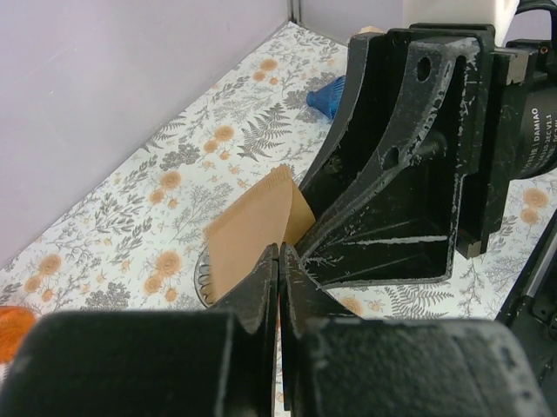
The straight-line distance between the thin brown paper coffee filter near (253, 233) and the floral-printed tabletop near (175, 174) is 55.1 cm.
The Euclidean distance from pixel (471, 95) to pixel (151, 304) measures 56.5 cm.
Out of the floral-printed tabletop near (175, 174) and pixel (229, 82), the one further from the camera is pixel (229, 82).
Between pixel (151, 304) and the thin brown paper coffee filter near (253, 233), the more distant from the lens is pixel (151, 304).
Pixel (373, 247) and pixel (78, 383) are 14.0 cm apart.
The segment joining pixel (229, 82) and pixel (178, 37) has a length of 15.3 cm.
Between pixel (178, 37) and pixel (471, 95), the more distant from the lens is pixel (178, 37).
Pixel (117, 211) lies at roughly 64.6 cm from the camera.
